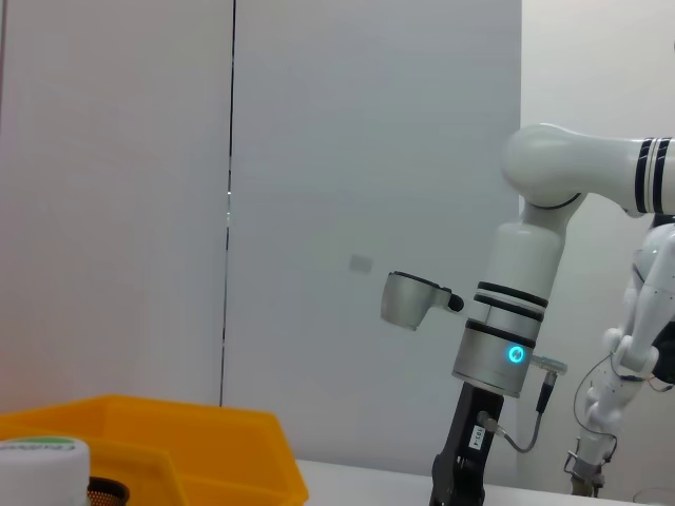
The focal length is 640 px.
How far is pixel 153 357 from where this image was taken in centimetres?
76.2

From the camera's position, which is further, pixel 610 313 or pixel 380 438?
pixel 610 313

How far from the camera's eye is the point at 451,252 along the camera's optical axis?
0.843 m

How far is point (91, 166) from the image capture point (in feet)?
2.155

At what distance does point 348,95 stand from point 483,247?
279 mm

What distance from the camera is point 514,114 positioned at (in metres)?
0.837

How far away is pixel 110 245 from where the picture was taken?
68.5 cm

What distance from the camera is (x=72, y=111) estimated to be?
2.071 feet

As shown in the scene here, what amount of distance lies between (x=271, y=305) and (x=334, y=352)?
0.366 feet

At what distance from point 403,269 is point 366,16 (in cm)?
35.4

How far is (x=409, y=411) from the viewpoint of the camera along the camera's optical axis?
845 millimetres

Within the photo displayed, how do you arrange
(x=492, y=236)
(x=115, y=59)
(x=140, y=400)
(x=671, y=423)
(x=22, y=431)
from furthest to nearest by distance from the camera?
(x=671, y=423) > (x=492, y=236) > (x=115, y=59) > (x=140, y=400) > (x=22, y=431)

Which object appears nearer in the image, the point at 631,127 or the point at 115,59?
the point at 115,59

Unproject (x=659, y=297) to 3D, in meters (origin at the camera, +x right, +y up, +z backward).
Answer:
(0.835, -0.107, -1.647)

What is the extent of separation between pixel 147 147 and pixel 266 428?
377 millimetres

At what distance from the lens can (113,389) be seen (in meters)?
0.693

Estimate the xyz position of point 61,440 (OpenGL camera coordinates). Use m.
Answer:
(-0.089, -0.061, -0.215)

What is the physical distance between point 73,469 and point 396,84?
2.490ft

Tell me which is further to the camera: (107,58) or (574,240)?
(574,240)

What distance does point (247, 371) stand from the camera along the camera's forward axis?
904 mm

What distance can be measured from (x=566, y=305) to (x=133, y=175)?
1824 mm

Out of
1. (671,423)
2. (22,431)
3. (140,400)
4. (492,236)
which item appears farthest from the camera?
(671,423)

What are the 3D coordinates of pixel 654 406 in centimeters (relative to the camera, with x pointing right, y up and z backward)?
(107.9, -50.4, -216.4)
